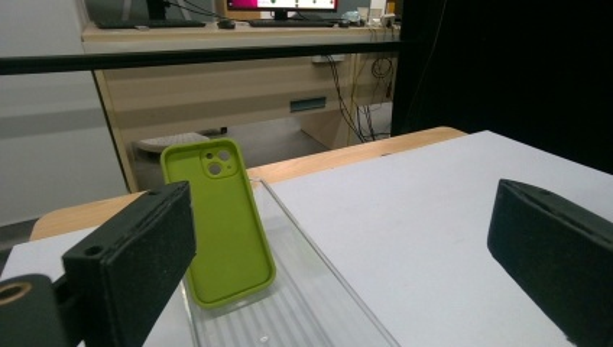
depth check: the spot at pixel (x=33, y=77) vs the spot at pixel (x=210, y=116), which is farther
spot at pixel (x=210, y=116)
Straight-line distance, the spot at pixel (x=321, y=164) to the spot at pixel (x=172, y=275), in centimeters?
49.6
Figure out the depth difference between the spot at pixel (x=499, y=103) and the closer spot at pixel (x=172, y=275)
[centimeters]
114.7
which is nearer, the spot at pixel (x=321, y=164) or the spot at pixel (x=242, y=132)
spot at pixel (x=321, y=164)
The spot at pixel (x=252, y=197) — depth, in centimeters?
30.7
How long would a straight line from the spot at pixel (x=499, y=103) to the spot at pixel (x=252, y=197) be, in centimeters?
125.9
